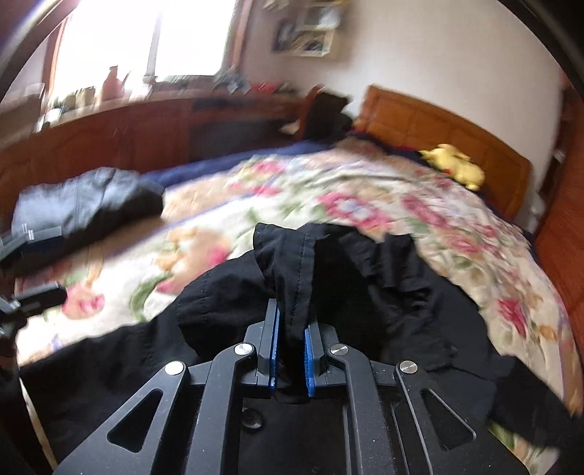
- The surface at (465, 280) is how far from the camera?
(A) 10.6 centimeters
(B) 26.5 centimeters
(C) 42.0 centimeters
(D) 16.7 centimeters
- (C) 42.0 centimeters
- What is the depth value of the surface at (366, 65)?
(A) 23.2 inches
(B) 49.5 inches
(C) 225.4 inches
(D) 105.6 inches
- (B) 49.5 inches
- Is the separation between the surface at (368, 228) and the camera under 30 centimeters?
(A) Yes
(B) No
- (B) No
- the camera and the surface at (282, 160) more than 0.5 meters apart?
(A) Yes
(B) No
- (A) Yes
